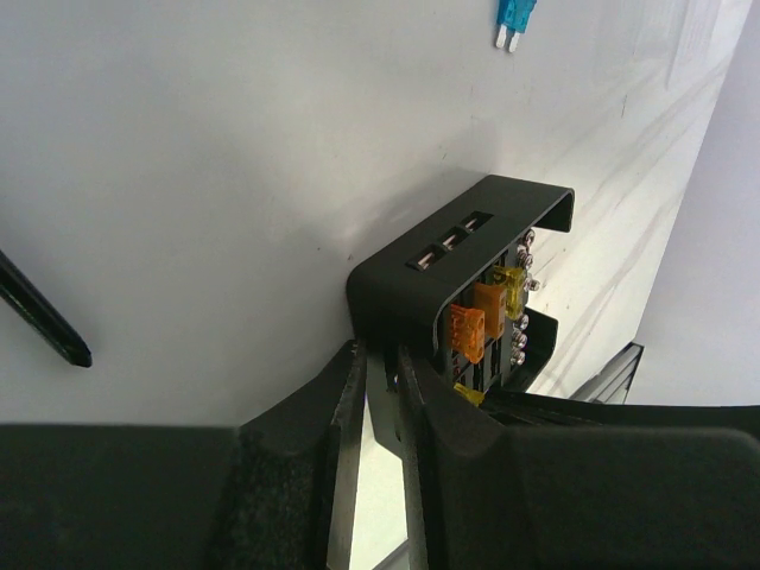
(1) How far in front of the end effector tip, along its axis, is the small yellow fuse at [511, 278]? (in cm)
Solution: 2.1
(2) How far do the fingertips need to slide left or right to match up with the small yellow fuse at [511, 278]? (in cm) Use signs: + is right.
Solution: 5.1
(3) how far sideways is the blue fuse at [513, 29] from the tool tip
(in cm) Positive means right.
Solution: 5.3
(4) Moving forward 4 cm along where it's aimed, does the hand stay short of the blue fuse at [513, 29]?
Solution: yes
